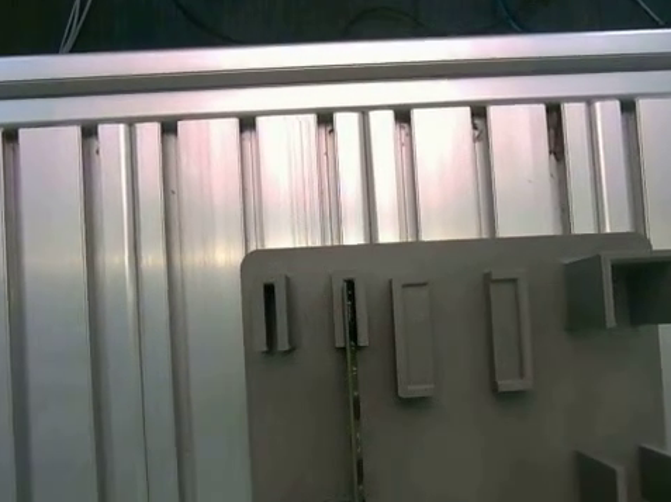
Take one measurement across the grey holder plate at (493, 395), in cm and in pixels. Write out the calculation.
Actual span ≈ 20.5 cm
Edge pixels: (251, 447), (663, 426)
Apparent span = √((663 - 251)² + (447 - 426)²) = 413 px
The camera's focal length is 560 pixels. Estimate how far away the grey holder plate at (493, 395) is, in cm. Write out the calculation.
Depth = focal length × actual span / apparent span = 560 × 20.5 / 413 = 27.8 cm
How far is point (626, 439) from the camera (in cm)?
27.5
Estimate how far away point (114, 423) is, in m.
0.28
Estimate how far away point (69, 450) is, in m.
0.27
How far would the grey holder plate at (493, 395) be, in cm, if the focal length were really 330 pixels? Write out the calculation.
Depth = focal length × actual span / apparent span = 330 × 20.5 / 413 = 16.4 cm
